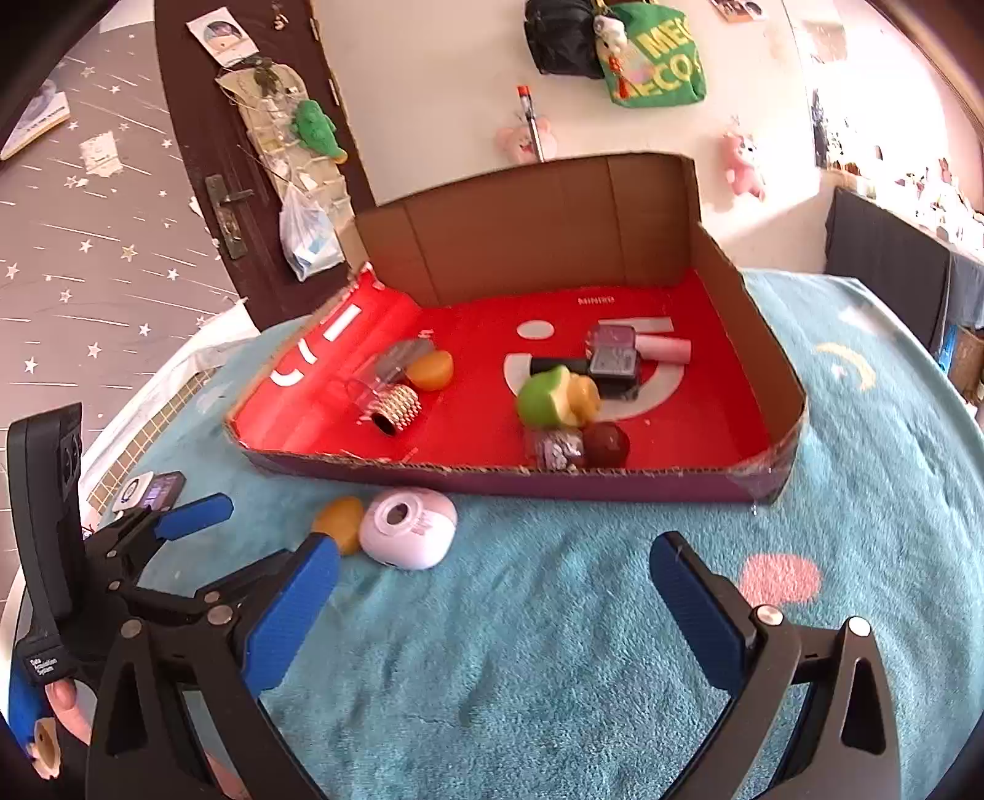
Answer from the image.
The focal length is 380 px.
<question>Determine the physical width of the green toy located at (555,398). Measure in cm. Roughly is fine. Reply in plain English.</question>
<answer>The green toy located at (555,398) has a width of 5 centimeters.</answer>
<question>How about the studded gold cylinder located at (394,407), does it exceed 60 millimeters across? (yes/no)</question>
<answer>No</answer>
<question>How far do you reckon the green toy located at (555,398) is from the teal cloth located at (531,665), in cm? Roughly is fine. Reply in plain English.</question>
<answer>The green toy located at (555,398) and the teal cloth located at (531,665) are 13 centimeters apart.</answer>
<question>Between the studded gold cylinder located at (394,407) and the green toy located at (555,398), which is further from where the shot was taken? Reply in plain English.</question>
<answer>Between the green toy located at (555,398) and the studded gold cylinder located at (394,407), the greater distance from the camera belongs to the studded gold cylinder.</answer>
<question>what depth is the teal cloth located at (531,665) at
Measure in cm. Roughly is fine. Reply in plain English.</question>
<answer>From where the picture was taken, the teal cloth located at (531,665) is about 14 centimeters away.</answer>
